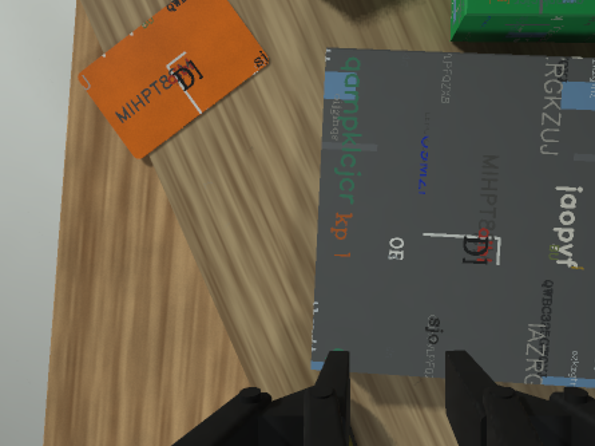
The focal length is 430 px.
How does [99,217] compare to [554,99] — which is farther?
[99,217]

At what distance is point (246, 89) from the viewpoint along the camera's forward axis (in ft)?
0.727

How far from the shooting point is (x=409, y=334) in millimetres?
194

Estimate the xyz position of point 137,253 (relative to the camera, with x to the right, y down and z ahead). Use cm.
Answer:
(-8.3, 1.6, 23.8)

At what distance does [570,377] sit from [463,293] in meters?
0.062

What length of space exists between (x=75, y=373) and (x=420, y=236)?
0.646ft

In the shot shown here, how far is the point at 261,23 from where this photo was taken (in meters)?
0.219

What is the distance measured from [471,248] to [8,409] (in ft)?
3.974

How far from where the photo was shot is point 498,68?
0.598 feet

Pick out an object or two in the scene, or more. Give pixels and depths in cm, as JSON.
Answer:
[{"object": "card", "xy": [173, 67], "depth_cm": 22.6}, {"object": "book", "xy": [548, 220], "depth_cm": 18.2}]

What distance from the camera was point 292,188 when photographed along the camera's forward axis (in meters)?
0.221

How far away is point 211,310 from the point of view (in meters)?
0.233

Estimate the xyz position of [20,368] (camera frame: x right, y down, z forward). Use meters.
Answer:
(-0.618, 0.329, 1.055)

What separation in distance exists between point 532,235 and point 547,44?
96 mm

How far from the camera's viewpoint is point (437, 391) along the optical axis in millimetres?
214

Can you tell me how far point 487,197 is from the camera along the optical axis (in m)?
0.186
